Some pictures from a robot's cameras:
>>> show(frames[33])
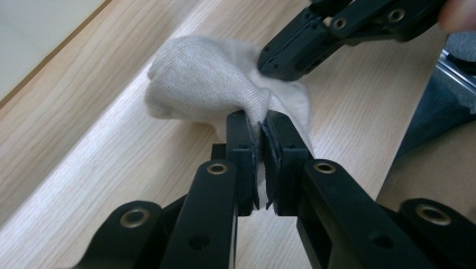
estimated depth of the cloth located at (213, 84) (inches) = 3
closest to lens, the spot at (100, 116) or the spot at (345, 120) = spot at (100, 116)
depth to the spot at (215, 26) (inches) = 6
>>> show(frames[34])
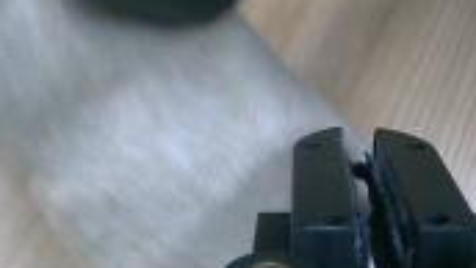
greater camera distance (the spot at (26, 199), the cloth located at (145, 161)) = spot at (26, 199)
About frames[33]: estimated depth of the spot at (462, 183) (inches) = 7
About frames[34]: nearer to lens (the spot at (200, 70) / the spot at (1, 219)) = spot at (200, 70)
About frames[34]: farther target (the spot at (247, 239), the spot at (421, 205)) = spot at (247, 239)
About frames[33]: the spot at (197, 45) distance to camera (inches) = 4
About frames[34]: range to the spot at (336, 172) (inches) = 3
